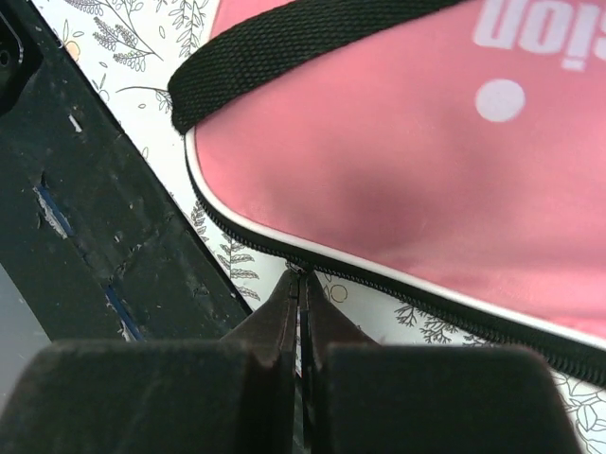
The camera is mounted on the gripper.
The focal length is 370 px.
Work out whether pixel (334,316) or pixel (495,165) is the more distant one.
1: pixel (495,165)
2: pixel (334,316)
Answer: 1
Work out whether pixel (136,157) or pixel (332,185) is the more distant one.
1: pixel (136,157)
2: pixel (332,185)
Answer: 1
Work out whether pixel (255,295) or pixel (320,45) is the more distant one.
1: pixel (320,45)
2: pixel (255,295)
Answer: 2
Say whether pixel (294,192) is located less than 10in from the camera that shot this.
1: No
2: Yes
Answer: 2
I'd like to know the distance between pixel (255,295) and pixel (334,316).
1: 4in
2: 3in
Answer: 2
